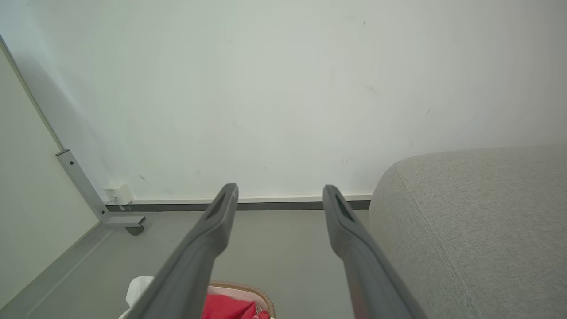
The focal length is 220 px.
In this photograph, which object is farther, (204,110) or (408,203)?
(204,110)

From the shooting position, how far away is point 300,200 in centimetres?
83.1

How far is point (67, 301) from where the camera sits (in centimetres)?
64.5

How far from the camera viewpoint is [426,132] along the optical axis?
644 mm

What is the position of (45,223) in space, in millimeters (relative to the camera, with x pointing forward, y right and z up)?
(664, -775, -156)

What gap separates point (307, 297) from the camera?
0.564m

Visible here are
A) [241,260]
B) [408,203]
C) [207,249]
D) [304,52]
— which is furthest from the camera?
[241,260]

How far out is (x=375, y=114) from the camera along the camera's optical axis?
25.23 inches

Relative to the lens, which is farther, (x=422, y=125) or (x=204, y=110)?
(x=204, y=110)

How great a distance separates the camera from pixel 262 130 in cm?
72.4

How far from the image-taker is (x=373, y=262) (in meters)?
0.067

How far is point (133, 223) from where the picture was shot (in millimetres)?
827

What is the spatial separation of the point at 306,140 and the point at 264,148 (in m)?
0.149

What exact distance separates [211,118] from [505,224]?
74.6cm

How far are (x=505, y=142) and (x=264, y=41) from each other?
0.767 metres

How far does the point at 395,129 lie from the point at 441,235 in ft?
1.492

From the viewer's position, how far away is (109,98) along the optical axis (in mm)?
750

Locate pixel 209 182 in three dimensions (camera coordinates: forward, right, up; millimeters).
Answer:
(872, -297, -26)

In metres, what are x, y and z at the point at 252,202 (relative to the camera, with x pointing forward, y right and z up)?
(0.871, -0.123, -0.107)

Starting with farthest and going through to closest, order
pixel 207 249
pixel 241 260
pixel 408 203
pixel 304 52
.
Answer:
pixel 241 260, pixel 304 52, pixel 408 203, pixel 207 249

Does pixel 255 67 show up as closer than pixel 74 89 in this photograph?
Yes

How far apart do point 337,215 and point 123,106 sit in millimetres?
932

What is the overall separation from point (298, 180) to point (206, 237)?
28.74 inches
